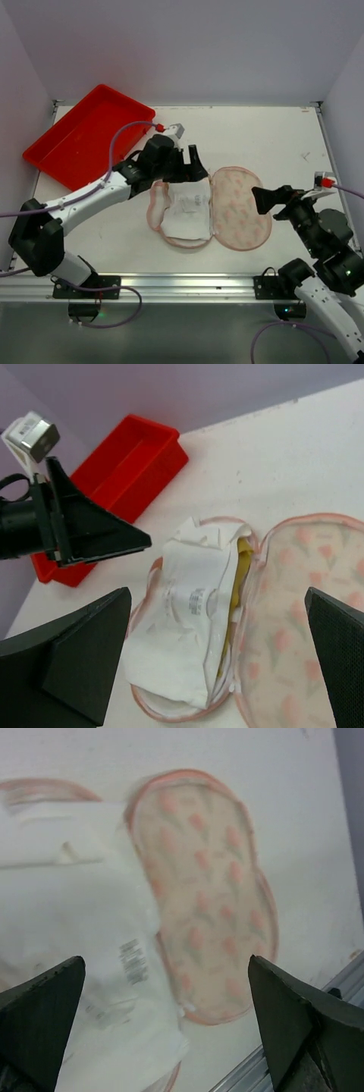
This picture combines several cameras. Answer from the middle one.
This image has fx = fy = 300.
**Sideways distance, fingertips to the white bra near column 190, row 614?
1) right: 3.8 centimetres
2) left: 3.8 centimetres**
2)

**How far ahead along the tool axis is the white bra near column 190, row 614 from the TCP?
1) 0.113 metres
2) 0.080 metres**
1)

